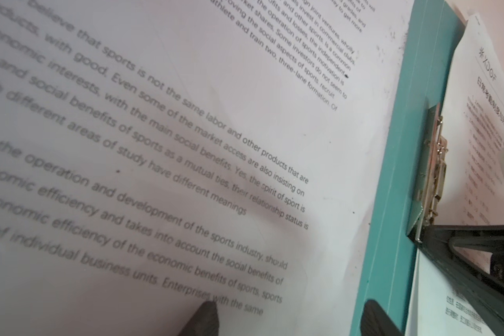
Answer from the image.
Q1. If this photo were printed and then turned round through a full circle, which side would the metal clip be on, left or right? Return JSON.
A1. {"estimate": "right"}

Q2. Would taping a card over the right half of the image leave the teal folder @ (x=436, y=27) mostly uncovered? Return JSON.
A2. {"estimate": "no"}

Q3. If the gripper's shell got scuffed by the metal clip, which side, right or left in the camera's view, would the scuff most likely be on? Return JSON.
A3. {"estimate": "right"}

Q4. If the photo were mistakenly rotated 180 degrees and then flipped left-to-right, which side of centre would the teal folder be on, right or left? Return JSON.
A4. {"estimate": "right"}

